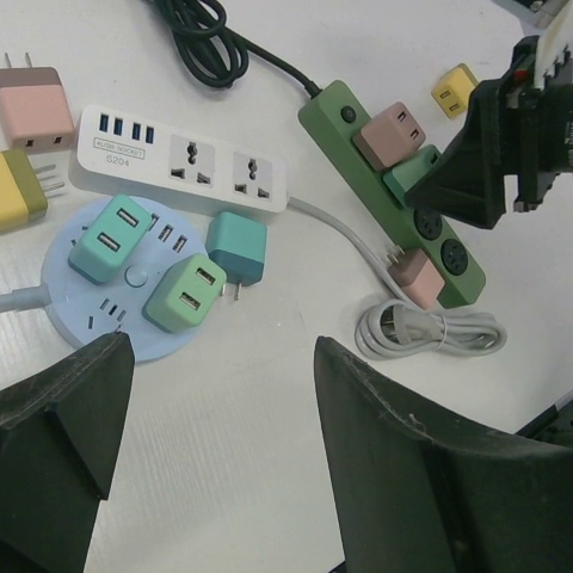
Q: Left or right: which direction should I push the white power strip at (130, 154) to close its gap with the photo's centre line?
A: right
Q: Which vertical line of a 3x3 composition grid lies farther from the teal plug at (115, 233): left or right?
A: right
